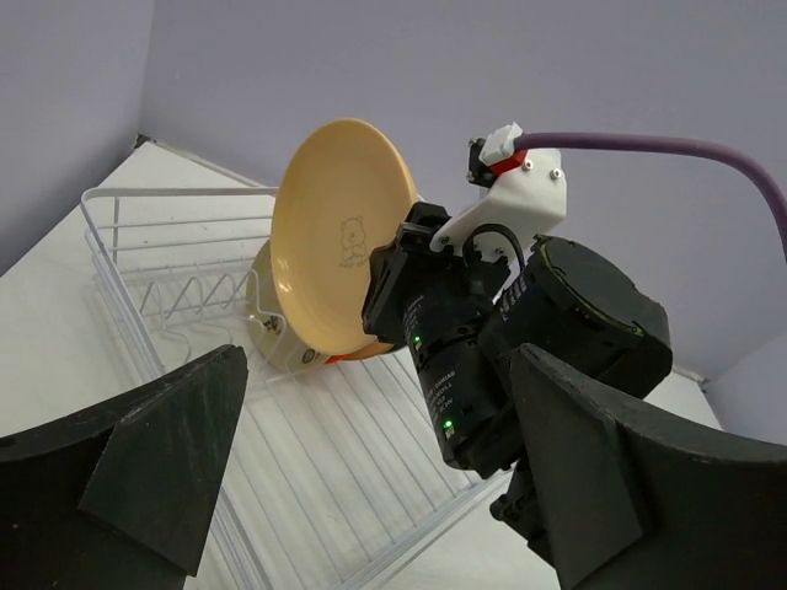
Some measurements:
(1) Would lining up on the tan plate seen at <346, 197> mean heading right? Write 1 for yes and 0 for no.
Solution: 0
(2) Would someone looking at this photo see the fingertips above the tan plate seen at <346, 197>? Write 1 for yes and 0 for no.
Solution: 0
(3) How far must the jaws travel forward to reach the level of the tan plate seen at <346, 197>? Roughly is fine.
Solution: 24 centimetres
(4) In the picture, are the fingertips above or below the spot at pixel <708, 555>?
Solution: above
